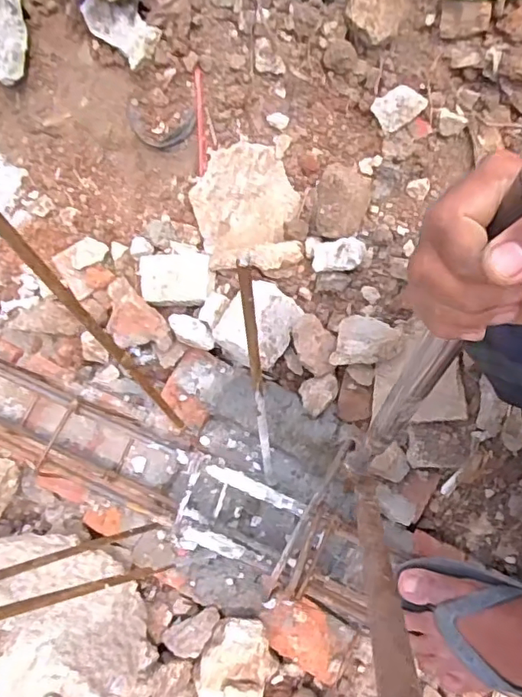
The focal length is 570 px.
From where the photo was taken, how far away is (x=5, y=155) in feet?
2.98

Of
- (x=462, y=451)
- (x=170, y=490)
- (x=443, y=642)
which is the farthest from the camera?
(x=170, y=490)

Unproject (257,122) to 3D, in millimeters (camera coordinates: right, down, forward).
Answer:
(1, -313, 827)

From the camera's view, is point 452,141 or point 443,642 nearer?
point 443,642

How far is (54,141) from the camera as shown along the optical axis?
891mm

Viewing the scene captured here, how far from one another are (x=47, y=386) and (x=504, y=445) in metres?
0.63

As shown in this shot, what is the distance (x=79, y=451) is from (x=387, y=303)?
471 mm

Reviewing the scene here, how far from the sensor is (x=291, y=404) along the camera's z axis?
2.614 feet

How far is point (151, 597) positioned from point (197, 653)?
10.6cm

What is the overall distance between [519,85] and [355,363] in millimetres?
401

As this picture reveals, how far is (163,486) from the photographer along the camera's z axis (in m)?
0.79

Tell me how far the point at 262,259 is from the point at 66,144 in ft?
1.14

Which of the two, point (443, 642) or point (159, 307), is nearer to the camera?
point (443, 642)

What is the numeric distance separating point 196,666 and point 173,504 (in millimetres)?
203

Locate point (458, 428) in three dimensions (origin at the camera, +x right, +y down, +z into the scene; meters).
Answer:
(0.264, 0.108, 0.721)

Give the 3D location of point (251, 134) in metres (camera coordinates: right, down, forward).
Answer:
(-0.007, -0.299, 0.832)

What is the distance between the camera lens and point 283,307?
0.76m

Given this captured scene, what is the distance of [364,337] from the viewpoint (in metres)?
0.73

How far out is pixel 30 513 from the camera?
82.5cm

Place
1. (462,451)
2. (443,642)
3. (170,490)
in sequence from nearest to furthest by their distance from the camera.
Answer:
1. (443,642)
2. (462,451)
3. (170,490)

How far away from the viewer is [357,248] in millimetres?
758

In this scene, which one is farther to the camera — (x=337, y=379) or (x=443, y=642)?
(x=337, y=379)

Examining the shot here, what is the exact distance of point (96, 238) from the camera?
886 mm
